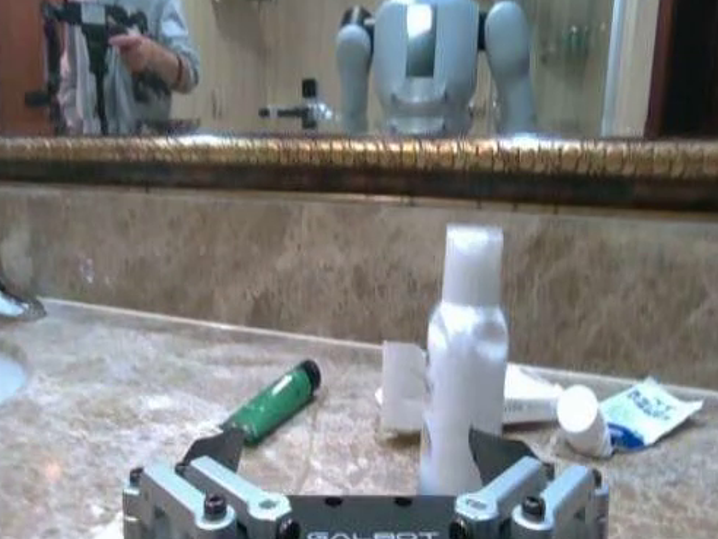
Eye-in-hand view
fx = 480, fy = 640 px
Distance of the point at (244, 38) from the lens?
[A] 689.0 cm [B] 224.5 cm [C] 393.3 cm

[B] 224.5 cm

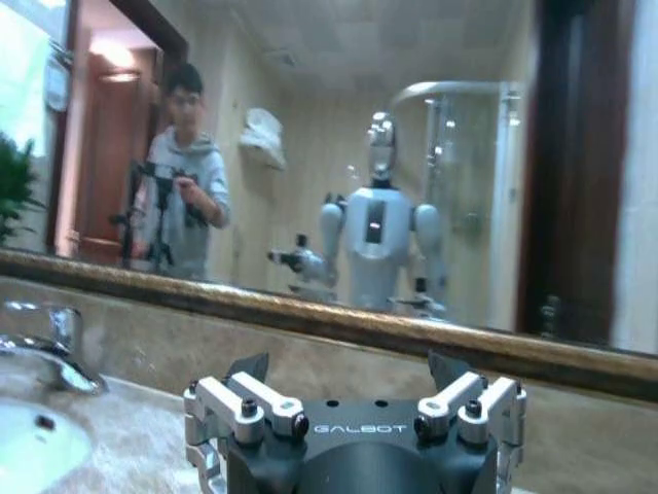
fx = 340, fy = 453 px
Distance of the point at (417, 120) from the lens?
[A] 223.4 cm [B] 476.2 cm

[A] 223.4 cm

